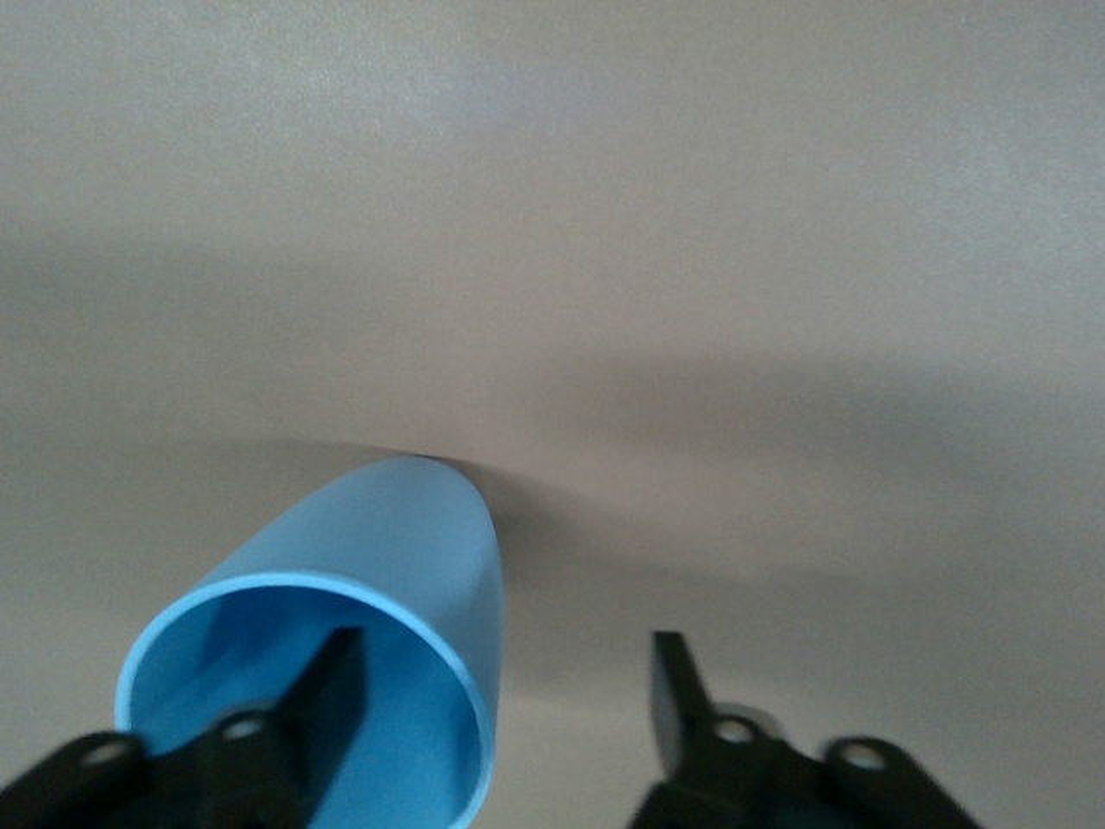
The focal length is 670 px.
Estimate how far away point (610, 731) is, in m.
0.26
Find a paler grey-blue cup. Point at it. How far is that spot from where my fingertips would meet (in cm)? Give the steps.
Where the fingertips would meet: at (512, 660), depth ≈ 16.4 cm
Paler grey-blue cup: at (389, 553), depth ≈ 14.2 cm
Forward = object depth - fingertip depth = 14.2 - 16.4 = -2.2 cm
Right of the fingertips ≈ -2.5 cm
Down from the fingertips ≈ -3.1 cm
Total distance = sqrt(forward^2 + right^2 + down^2) = sqrt((-2.2)^2 + (-2.5)^2 + (-3.1)^2) = 4.5 cm
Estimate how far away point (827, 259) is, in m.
0.20
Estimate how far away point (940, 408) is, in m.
0.21
